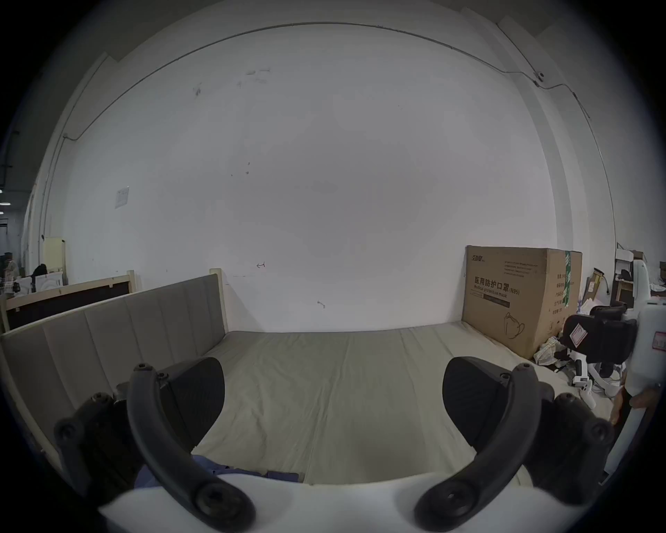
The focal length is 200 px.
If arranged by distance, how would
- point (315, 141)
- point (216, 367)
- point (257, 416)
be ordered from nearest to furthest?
point (216, 367)
point (257, 416)
point (315, 141)

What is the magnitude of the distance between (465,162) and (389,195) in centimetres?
62.7

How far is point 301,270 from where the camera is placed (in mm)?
1053

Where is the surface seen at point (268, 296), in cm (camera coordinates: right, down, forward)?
(-36.5, 16.5, 106.1)

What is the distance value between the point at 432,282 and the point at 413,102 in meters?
1.21

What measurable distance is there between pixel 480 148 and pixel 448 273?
0.95 metres

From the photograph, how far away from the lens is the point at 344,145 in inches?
38.59

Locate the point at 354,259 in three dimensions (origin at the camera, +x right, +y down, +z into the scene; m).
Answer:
(0.115, -0.045, 1.054)

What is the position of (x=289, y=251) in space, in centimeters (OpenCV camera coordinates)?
(-23.4, -8.5, 104.1)

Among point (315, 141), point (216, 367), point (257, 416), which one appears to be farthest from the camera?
point (315, 141)

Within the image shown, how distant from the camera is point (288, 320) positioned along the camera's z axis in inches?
42.37

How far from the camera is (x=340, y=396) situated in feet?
1.78

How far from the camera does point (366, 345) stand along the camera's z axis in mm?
900

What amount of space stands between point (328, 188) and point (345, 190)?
0.09m

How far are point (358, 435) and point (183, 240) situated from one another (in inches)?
52.54

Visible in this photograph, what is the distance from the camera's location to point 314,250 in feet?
3.42

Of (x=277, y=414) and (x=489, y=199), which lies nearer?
(x=277, y=414)

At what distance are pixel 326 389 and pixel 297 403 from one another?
4.47 inches

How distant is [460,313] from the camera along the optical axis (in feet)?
3.63

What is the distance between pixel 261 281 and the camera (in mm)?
1052

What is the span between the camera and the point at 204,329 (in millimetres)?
795

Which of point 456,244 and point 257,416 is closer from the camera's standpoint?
point 257,416
